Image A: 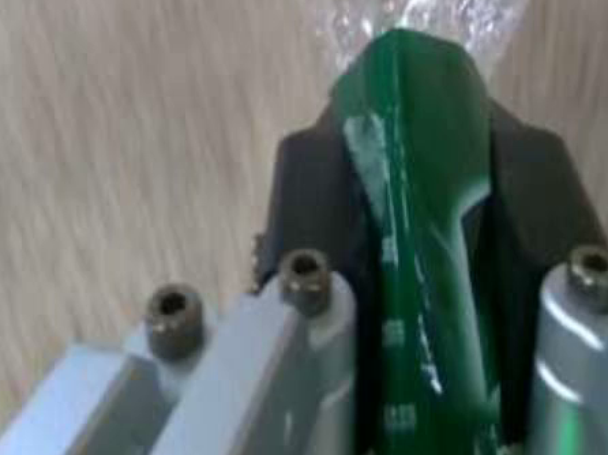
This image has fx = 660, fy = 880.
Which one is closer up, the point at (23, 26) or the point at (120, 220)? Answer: It looks like the point at (120, 220) is nearer.
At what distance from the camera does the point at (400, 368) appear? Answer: I'd say 9.0 cm.
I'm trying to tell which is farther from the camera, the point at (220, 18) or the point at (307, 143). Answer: The point at (220, 18), by depth.
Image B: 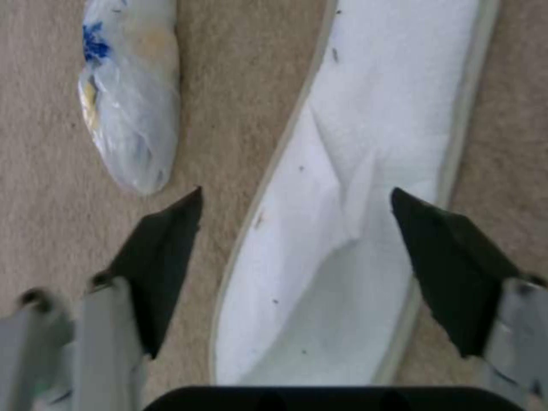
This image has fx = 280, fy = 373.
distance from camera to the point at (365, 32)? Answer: Around 14.9 cm.
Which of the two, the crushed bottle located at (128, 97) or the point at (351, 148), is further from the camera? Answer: The crushed bottle located at (128, 97) sits farther back.
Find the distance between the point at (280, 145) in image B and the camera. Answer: Estimated at 17.6 cm.
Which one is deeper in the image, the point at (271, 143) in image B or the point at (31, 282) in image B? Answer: The point at (31, 282) in image B is the farther one.
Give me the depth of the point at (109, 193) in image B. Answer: About 26.0 cm from the camera.
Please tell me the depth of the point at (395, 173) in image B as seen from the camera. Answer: 14.0 cm.
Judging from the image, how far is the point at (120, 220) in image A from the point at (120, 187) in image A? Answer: Best guess: 0.7 cm.
